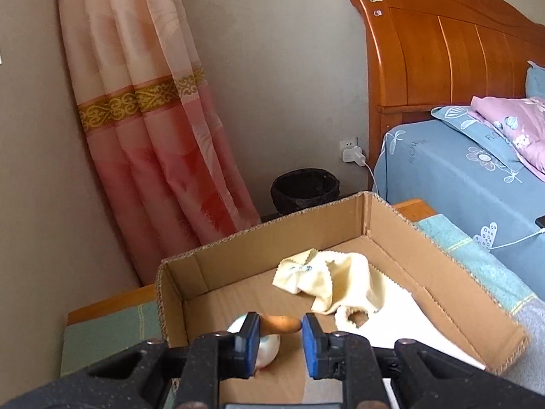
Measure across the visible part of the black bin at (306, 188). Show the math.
Actual span ≈ 26.3 cm
Opposite edges: (271, 198), (337, 179)
Span in pixels = √((337 − 271)² + (198 − 179)²) = 69 px
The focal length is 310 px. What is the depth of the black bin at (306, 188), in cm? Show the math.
Distance from the camera = focal length × actual span / span in pixels = 310 × 26.3 / 69 = 118.2 cm
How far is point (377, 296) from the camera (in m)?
0.293
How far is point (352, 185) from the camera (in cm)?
136.4
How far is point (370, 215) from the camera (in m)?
0.364
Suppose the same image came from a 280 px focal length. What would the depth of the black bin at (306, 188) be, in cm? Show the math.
Distance from the camera = focal length × actual span / span in pixels = 280 × 26.3 / 69 = 106.7 cm
